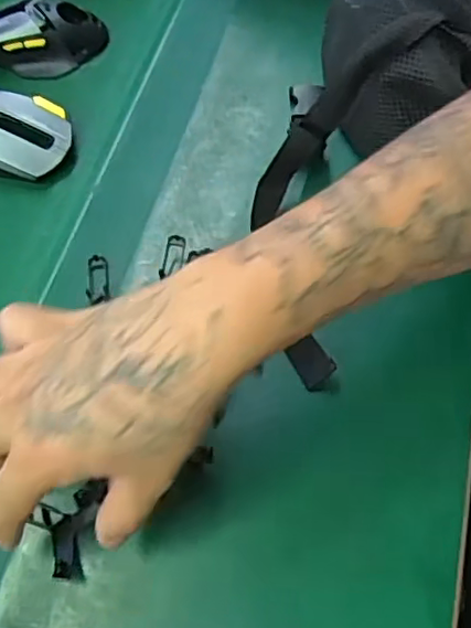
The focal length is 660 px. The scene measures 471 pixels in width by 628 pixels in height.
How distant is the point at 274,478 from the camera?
1.366ft

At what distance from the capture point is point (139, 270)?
0.473 metres

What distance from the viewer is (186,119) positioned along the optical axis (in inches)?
20.58

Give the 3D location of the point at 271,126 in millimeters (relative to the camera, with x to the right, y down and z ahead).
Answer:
(29, -149, 513)

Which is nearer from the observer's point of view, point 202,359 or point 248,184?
point 202,359

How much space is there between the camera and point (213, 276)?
30.6 cm

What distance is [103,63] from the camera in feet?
1.877

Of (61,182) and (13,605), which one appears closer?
(13,605)

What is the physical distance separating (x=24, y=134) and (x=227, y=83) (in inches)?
6.43

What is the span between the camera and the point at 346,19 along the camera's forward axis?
46.2 cm

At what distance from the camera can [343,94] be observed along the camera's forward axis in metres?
0.451

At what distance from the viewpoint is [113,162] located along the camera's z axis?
51.1cm

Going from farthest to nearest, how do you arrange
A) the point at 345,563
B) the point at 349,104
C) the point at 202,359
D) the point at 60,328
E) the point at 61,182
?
the point at 61,182 > the point at 349,104 > the point at 345,563 > the point at 60,328 > the point at 202,359

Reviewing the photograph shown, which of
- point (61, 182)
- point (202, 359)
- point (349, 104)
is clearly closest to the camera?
point (202, 359)

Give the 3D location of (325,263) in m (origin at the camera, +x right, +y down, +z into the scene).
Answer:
(0.042, -0.024, 0.303)

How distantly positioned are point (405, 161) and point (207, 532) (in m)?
0.241

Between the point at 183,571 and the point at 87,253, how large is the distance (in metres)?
0.220

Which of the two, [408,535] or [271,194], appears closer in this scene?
[408,535]

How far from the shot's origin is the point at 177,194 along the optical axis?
1.619ft

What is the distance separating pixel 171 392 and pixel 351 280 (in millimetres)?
97

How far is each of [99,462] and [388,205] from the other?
178mm

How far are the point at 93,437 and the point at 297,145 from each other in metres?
0.263

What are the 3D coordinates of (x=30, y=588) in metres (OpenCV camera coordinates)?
(-0.112, 0.151, 0.395)
